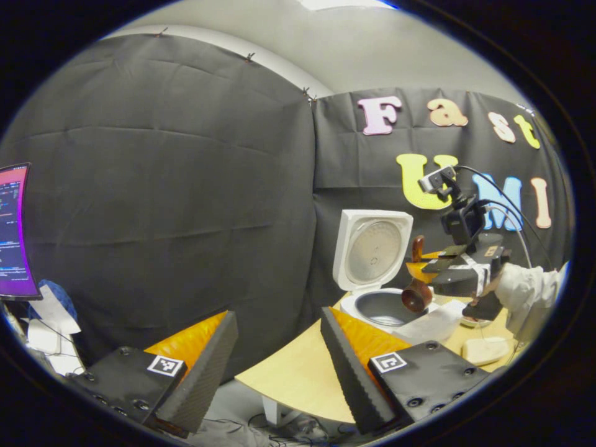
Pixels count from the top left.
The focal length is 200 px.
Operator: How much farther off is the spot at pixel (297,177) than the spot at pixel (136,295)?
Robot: approx. 0.682 metres
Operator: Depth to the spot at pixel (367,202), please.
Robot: approx. 1.073 metres
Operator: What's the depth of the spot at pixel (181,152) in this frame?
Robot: approx. 0.584 metres
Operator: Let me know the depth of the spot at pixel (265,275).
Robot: approx. 0.974 metres
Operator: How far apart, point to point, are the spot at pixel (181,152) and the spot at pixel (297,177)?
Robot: approx. 0.701 metres
